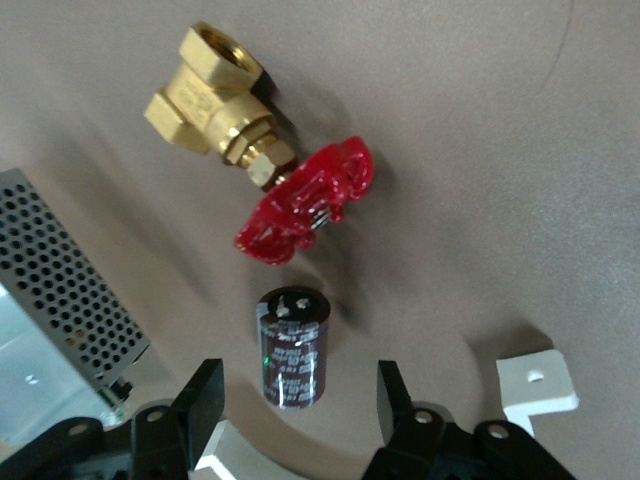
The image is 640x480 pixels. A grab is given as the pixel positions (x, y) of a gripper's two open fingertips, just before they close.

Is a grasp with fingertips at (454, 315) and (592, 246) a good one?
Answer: No

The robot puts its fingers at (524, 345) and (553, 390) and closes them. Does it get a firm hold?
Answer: Yes

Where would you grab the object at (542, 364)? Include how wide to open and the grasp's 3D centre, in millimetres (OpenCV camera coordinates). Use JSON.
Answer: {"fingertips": [[477, 399], [594, 340]], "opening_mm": 54, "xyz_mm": [86, 53, 158]}

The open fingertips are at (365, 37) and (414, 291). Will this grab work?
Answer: No

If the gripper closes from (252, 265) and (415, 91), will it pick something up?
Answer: Yes

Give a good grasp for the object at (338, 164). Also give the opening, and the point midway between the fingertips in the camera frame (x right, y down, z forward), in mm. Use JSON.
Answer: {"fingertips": [[285, 58], [341, 296]], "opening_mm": 84, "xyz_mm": [-2, -18, 131]}

